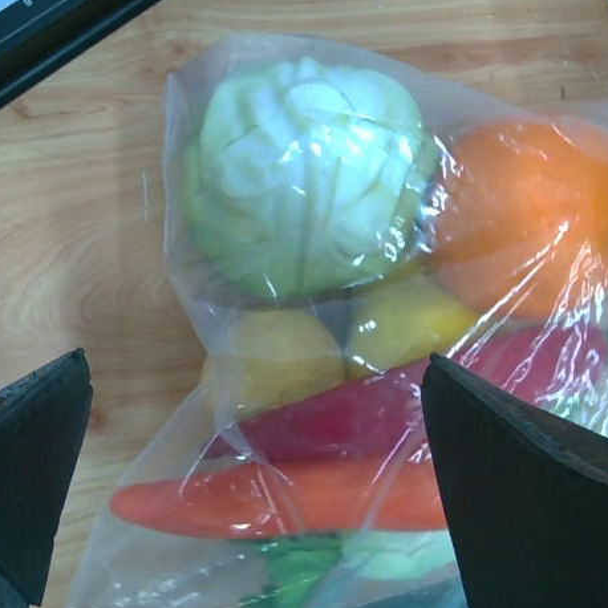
TCP lateral offset to the red pepper near (x=538, y=361) (millimetres; count right as positive) = 100
the orange carrot lateral side vs the fingertips = right
approach-axis distance from fingertips to the red pepper near (x=538, y=361) (millimetres) = 31
the green cabbage near (x=311, y=155) approach depth from the fingertips (millimetres) = 72
the green cabbage near (x=311, y=155) left/right of gripper = right
